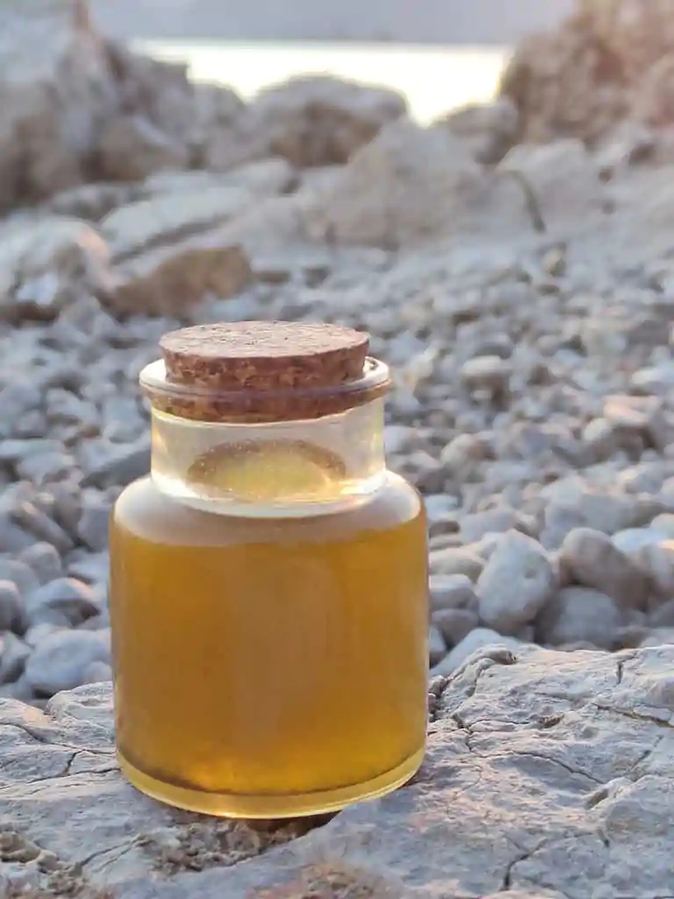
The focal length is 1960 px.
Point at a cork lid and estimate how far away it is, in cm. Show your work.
Pixel: (262, 371)
Opposite edges: (142, 375), (384, 368)
Size in pixels = √((384 − 142)² + (375 − 368)²) = 242 px
Actual size ≈ 4.9 cm
Distance from the camera = focal length × actual size / size in pixels = 1960 × 4.9 / 242 = 39.7 cm
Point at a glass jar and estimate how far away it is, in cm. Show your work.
Pixel: (268, 581)
Opposite edges: (265, 326), (268, 815)
Size in pixels = √((268 − 265)² + (815 − 326)²) = 489 px
Actual size ≈ 9.9 cm
Distance from the camera = focal length × actual size / size in pixels = 1960 × 9.9 / 489 = 39.7 cm
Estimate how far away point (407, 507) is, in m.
0.407
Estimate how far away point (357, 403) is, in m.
0.397
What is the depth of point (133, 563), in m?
0.402
